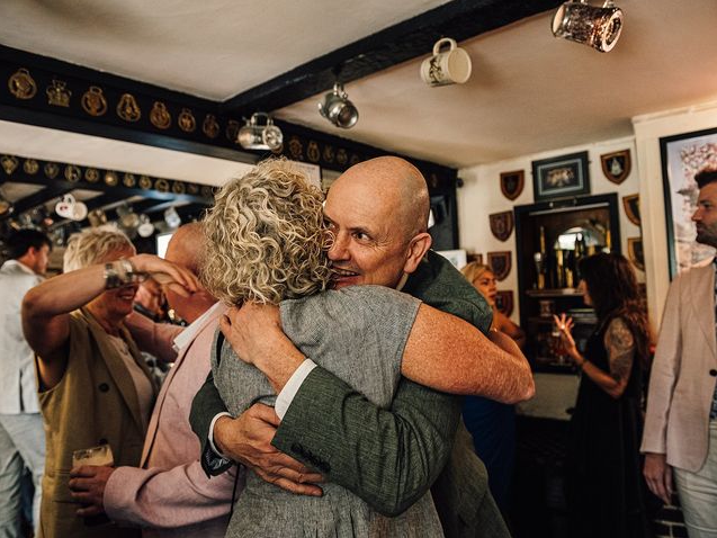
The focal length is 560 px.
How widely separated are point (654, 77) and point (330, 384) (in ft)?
11.4

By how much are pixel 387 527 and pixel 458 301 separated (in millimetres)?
443

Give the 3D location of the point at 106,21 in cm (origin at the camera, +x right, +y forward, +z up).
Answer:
(-117, 257, 114)

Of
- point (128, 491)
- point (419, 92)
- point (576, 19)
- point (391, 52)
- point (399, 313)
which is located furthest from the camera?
point (419, 92)

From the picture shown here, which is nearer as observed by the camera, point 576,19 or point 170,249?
point 170,249

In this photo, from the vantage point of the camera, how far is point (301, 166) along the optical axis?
434cm

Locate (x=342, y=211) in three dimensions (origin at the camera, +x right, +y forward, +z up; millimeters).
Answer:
(-31, 1093, 114)

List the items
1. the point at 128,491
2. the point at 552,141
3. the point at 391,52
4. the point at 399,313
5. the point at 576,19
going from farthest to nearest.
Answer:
the point at 552,141, the point at 391,52, the point at 576,19, the point at 128,491, the point at 399,313

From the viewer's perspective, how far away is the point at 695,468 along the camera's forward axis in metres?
2.27

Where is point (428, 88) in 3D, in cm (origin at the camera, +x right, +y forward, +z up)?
(44, 353, 115)

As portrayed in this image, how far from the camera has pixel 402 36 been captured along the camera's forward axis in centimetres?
269

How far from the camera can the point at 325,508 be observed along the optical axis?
3.25 ft

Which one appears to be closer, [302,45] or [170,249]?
[170,249]

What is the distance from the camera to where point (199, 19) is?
8.37ft

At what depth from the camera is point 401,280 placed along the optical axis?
1190 millimetres

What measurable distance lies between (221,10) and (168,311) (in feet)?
15.1

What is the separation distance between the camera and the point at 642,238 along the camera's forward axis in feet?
15.2

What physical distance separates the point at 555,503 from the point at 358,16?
3.35 metres

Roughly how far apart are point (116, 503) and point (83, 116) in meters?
2.45

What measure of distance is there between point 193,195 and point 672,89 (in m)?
4.92

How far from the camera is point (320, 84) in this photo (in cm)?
330

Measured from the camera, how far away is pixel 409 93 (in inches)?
143

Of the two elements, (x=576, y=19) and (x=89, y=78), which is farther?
(x=89, y=78)
